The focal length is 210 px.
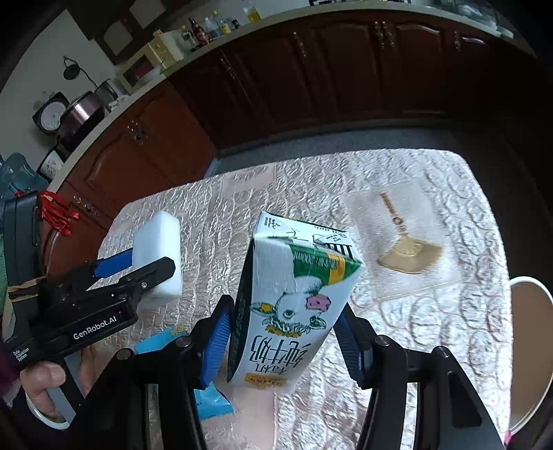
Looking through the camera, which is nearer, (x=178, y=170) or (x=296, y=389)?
(x=296, y=389)

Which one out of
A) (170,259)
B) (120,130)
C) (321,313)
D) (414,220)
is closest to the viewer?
(321,313)

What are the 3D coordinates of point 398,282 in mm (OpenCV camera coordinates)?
(113, 34, 178)

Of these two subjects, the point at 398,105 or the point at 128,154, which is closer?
the point at 128,154

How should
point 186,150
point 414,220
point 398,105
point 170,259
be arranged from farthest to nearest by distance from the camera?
point 186,150, point 398,105, point 414,220, point 170,259

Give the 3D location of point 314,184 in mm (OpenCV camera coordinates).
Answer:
(48, -82, 276)

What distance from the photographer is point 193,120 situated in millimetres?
1116

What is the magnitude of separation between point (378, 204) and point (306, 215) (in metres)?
0.09

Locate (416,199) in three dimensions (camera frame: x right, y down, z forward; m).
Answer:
(0.160, -0.054, 0.207)

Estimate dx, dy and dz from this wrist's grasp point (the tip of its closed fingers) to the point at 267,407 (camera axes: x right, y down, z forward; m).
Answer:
(-0.012, 0.116, 0.031)

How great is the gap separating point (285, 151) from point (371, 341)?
1283mm

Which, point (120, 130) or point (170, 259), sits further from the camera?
point (120, 130)

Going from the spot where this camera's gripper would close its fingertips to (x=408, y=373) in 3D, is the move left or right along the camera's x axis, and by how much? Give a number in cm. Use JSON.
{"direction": "right", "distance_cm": 4.7}

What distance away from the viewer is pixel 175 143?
1.01m

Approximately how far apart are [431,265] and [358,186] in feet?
0.43

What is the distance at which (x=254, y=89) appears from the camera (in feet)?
3.11

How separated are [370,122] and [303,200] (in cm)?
113.1

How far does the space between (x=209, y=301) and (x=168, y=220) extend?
111mm

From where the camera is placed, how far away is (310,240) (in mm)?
83

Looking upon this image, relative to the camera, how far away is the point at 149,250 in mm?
172

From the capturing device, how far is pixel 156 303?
156mm

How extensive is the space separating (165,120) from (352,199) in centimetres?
117.0

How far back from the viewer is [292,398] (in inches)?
6.24

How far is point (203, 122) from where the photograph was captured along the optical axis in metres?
1.16

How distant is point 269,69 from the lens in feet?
2.72

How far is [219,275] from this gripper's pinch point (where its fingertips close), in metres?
0.15

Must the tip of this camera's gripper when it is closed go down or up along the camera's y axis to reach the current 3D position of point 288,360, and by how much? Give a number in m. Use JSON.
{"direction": "down", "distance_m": 0.026}
